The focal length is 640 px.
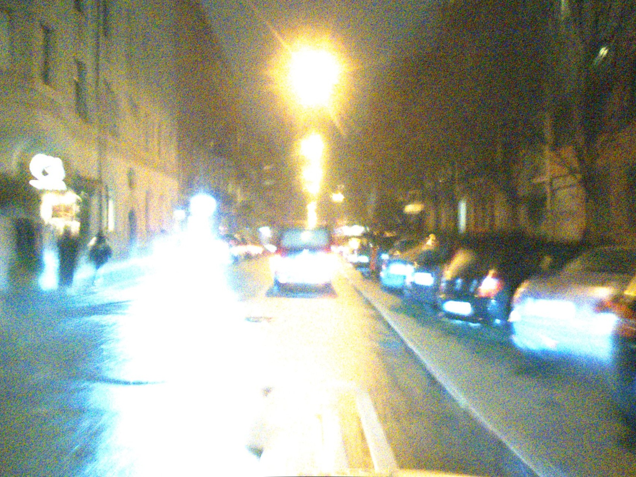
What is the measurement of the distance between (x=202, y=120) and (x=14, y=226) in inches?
1263

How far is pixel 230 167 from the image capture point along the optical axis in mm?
64538

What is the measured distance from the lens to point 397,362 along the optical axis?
8.58 metres

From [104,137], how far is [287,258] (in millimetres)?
10664

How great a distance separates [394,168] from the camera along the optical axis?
34010 millimetres

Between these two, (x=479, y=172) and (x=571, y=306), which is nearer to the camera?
(x=571, y=306)

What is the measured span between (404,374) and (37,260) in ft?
45.1

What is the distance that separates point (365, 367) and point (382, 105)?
2958cm

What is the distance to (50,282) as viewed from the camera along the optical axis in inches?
780

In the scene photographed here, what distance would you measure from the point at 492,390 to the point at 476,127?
19.3 meters

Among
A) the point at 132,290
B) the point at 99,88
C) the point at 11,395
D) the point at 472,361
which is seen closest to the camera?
the point at 11,395

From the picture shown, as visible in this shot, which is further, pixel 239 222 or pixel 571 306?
pixel 239 222

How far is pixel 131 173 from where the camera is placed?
1166 inches

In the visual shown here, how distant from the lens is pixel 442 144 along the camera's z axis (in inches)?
1019

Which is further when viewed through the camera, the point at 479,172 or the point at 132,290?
the point at 479,172

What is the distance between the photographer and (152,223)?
109ft

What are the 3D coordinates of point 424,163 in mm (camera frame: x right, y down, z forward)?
(5686, -3785, 34269)

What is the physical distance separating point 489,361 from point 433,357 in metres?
0.76

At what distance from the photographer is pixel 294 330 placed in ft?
36.1

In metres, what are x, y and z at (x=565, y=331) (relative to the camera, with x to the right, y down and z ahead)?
(2.65, 0.95, 6.89)

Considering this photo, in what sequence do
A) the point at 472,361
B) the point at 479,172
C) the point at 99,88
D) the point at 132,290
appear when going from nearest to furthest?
the point at 472,361, the point at 132,290, the point at 99,88, the point at 479,172

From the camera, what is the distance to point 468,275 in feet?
30.9

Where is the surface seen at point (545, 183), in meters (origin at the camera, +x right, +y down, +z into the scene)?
(11.90, -2.72, 33.56)
